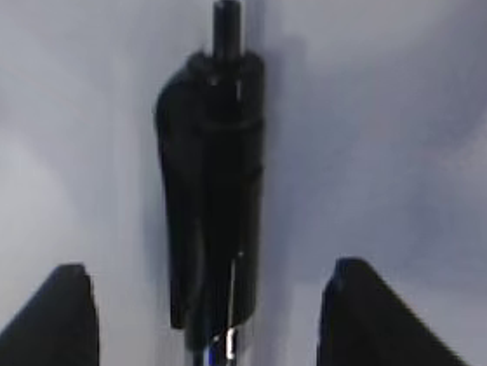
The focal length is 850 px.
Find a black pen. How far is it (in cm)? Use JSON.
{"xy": [213, 176], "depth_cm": 12.5}
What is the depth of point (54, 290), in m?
0.11
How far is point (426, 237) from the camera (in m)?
0.14
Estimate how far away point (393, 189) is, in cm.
13.5
